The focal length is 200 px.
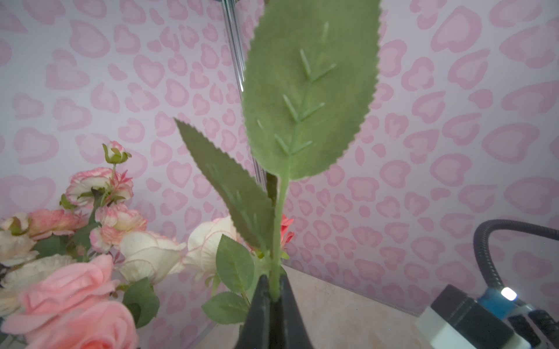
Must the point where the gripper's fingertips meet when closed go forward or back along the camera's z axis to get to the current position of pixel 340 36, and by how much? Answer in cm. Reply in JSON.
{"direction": "back", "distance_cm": 3.0}

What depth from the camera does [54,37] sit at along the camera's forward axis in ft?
1.281

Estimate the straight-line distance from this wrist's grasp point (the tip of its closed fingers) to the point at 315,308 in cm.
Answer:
61.6

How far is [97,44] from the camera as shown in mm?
439

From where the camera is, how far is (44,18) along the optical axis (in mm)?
381

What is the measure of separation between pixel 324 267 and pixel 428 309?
0.633 m

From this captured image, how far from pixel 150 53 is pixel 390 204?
29.79 inches

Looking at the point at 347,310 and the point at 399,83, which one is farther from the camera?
the point at 347,310

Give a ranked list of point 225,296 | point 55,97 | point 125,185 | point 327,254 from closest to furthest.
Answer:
point 225,296, point 125,185, point 55,97, point 327,254

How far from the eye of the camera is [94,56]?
1.432ft

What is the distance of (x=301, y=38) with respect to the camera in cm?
6.3

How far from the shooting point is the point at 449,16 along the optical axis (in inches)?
15.17

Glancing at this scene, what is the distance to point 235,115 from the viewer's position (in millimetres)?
716

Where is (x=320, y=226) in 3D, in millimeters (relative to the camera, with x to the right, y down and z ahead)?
(177, 179, 712)

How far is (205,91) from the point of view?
0.630 meters

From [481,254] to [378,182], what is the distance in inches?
15.61

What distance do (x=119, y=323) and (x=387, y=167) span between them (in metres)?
0.582

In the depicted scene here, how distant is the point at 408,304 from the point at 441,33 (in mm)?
668

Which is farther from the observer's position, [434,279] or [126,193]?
[434,279]

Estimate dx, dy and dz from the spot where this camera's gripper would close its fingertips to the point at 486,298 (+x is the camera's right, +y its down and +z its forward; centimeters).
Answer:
(16.2, 3.7, 5.2)

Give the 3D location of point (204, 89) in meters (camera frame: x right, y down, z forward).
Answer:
(-0.218, -0.256, 0.628)

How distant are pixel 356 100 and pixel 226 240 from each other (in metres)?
0.192

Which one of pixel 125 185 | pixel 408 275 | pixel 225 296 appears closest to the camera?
pixel 225 296

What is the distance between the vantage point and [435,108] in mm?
434

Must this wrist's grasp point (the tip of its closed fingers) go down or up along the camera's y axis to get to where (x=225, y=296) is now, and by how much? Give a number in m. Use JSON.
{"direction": "down", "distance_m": 0.076}

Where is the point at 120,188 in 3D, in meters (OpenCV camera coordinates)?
(-0.226, 0.020, 0.292)

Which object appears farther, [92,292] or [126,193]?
[126,193]
